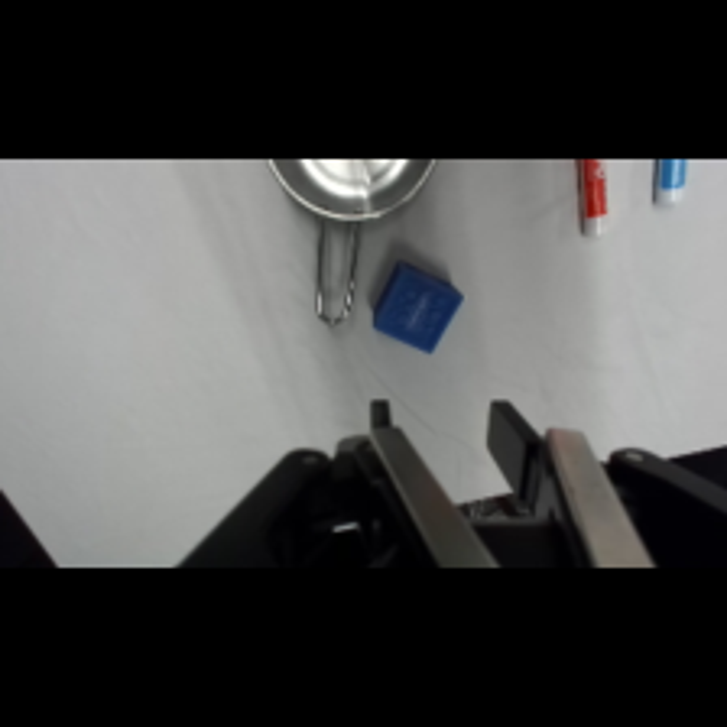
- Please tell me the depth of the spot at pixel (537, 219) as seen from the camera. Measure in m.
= 0.344
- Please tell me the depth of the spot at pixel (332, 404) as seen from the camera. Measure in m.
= 0.411
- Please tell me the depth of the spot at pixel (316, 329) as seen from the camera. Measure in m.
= 0.382
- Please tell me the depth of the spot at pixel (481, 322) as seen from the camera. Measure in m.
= 0.378
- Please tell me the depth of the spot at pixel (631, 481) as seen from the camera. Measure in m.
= 0.102
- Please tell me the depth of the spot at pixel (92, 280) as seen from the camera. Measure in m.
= 0.366
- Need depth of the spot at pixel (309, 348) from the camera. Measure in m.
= 0.389
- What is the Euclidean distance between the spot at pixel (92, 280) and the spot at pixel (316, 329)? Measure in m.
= 0.212
